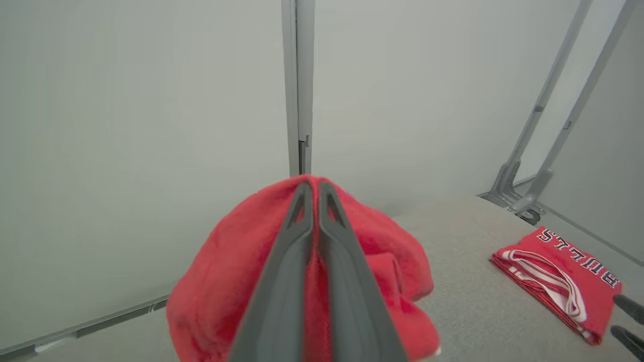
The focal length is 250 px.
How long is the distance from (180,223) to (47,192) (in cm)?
26.6

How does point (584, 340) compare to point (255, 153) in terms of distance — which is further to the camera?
point (255, 153)

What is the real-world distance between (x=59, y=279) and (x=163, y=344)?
1.528 feet

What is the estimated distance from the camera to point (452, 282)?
0.43 meters

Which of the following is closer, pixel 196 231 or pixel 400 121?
pixel 196 231

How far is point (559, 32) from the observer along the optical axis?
0.85m

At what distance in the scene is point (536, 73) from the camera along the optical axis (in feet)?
3.00

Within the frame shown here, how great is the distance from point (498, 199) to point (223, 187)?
3.961 feet

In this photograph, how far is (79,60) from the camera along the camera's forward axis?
392mm

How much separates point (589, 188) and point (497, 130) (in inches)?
15.32

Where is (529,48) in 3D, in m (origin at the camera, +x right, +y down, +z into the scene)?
(0.732, -0.441, 0.831)

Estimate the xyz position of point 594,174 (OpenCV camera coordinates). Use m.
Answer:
(1.021, 0.005, 0.867)

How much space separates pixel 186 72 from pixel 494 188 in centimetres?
134.0

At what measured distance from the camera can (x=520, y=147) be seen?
1098 mm

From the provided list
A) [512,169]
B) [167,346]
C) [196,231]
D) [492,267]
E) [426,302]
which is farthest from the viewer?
[512,169]

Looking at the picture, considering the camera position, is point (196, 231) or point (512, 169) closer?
point (196, 231)

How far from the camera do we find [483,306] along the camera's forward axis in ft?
1.29

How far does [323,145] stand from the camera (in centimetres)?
69.2

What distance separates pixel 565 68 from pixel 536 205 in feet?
1.90

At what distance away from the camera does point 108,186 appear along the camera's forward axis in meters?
0.51

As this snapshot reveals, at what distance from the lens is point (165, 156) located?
1.743 ft

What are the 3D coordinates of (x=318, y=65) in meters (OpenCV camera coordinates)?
(-0.005, -0.252, 0.571)

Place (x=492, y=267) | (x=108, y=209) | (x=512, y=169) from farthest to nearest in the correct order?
1. (x=512, y=169)
2. (x=108, y=209)
3. (x=492, y=267)
